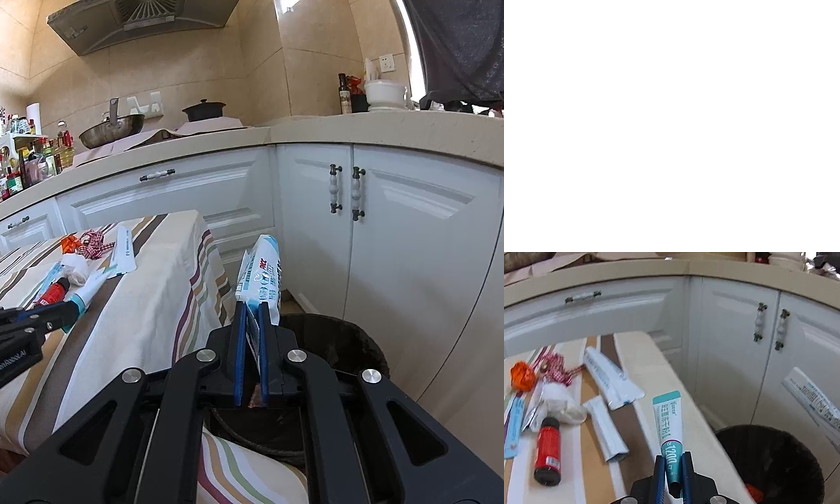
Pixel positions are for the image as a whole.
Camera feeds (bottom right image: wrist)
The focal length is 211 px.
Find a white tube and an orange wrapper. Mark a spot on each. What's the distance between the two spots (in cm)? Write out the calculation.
White tube: pixel (604, 431), depth ≈ 18.1 cm
Orange wrapper: pixel (522, 380), depth ≈ 24.0 cm
Offset in the image plane ≈ 16.5 cm
Depth offset = 24.0 - 18.1 = 5.9 cm
Distance = sqrt(offset in the image plane^2 + depth offset^2) = sqrt(16.5^2 + 5.9^2) = 17.5 cm
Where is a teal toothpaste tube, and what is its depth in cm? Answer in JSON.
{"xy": [668, 424], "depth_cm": 12.3}
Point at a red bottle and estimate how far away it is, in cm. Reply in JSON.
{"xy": [548, 451], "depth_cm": 14.7}
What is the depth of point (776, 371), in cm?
55.5
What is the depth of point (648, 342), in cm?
39.6
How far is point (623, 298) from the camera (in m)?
0.636
